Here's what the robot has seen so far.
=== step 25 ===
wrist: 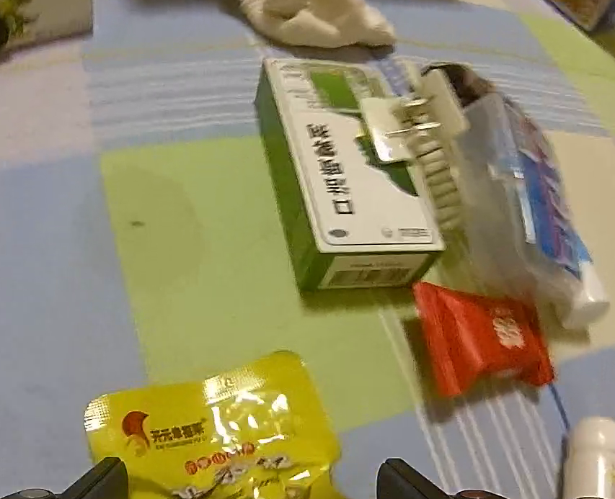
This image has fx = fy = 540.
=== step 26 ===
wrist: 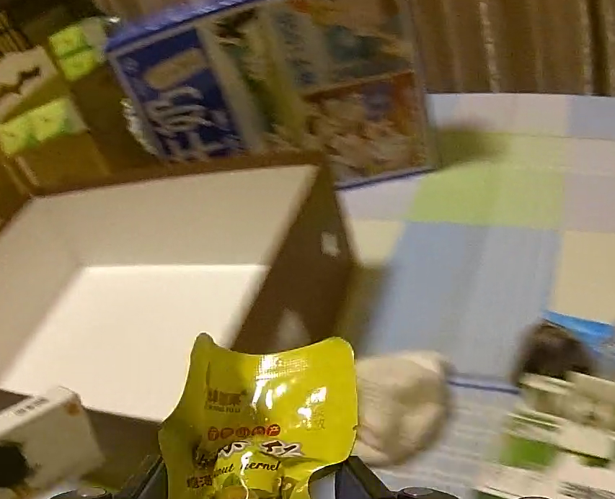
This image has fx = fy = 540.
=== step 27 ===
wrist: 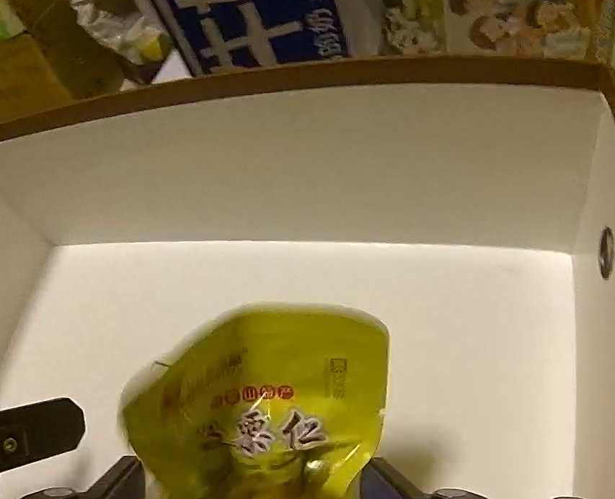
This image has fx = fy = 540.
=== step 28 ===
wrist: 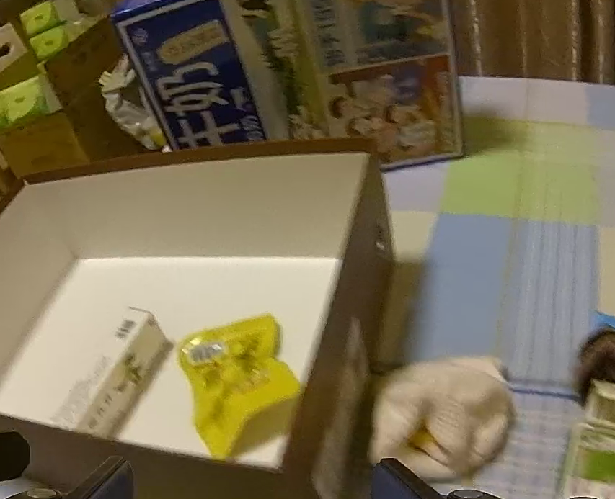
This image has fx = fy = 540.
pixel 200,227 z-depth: 46.5 cm
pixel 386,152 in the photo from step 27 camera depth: 23.2 cm
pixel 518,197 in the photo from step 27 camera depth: 23.6 cm
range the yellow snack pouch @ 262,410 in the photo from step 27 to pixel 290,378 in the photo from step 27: 1.1 cm
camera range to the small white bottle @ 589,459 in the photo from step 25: 19.2 cm
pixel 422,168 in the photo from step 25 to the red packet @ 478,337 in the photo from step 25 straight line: 7.7 cm
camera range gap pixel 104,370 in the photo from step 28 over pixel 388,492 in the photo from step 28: 24.9 cm
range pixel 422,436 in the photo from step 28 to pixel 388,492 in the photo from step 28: 19.1 cm
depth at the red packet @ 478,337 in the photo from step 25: 20.2 cm
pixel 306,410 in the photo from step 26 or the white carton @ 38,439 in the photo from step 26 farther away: The white carton @ 38,439 in the photo from step 26
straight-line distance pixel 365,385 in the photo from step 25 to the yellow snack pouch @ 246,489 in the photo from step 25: 6.5 cm
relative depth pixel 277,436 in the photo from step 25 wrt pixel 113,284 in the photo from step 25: -2.7 cm
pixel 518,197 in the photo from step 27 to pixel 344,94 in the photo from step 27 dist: 9.3 cm
